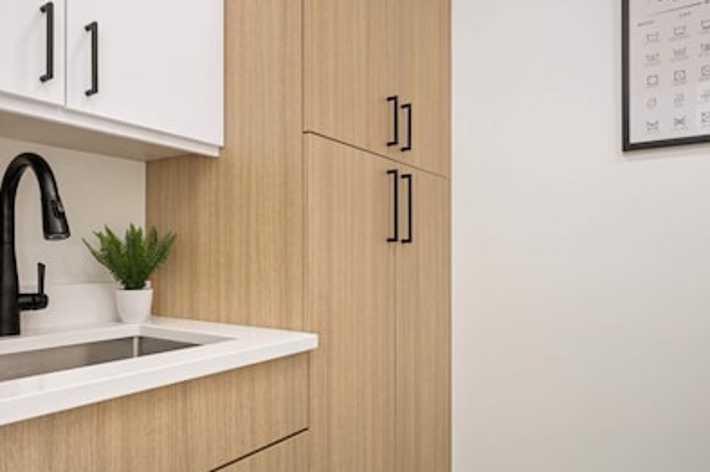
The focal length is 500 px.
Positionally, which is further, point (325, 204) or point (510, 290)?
point (510, 290)

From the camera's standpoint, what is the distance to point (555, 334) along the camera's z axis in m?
1.71

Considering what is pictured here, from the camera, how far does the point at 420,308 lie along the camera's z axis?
1740mm

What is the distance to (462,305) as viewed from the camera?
76.1 inches

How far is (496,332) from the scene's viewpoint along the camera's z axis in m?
1.84

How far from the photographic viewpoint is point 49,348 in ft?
4.07

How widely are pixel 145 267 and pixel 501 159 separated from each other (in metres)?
1.26

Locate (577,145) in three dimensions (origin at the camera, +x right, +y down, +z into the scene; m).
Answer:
(0.76, -0.31, 1.71)

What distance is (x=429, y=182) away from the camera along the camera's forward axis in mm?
1817

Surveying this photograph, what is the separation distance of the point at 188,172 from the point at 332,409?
31.3 inches

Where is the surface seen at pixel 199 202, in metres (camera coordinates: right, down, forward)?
(-0.44, -0.09, 1.46)

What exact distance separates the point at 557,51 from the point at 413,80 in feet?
1.68

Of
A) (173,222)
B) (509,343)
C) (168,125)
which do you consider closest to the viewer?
(168,125)

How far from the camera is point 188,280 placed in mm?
1479

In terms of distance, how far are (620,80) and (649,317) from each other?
30.3 inches

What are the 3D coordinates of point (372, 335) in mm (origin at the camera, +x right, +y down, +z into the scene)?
(52, 298, 1477)

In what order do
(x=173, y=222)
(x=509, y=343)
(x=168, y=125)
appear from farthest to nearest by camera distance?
1. (x=509, y=343)
2. (x=173, y=222)
3. (x=168, y=125)

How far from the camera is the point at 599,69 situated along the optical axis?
5.49 ft

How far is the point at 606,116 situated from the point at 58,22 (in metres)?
1.55

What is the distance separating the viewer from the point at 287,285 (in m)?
1.27

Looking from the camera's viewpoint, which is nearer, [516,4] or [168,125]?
[168,125]

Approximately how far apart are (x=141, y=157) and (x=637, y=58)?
1.57 metres

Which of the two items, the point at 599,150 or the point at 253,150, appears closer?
the point at 253,150
